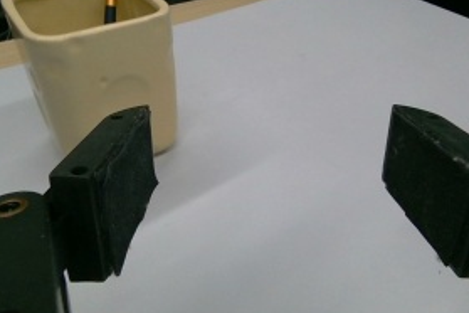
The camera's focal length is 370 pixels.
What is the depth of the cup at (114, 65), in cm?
20.8
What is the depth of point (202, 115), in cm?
31.6
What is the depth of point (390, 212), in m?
0.248
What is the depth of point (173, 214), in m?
0.236
